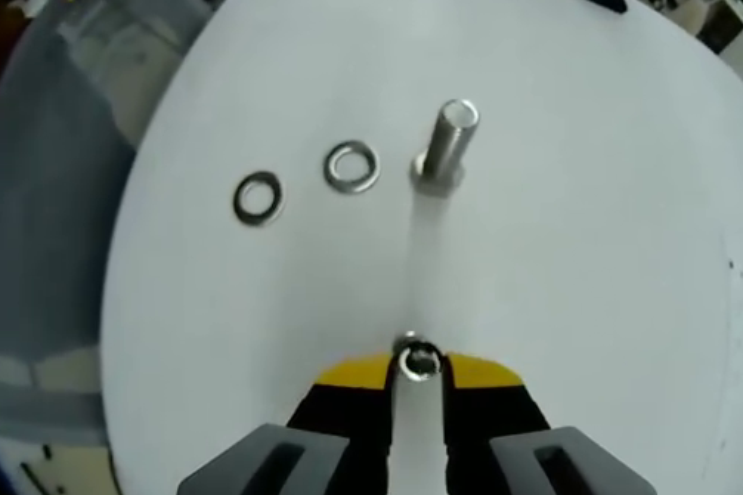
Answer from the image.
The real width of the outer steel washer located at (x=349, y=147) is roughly 3.4 centimetres.
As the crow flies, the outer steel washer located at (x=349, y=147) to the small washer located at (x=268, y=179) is 5.6 centimetres.
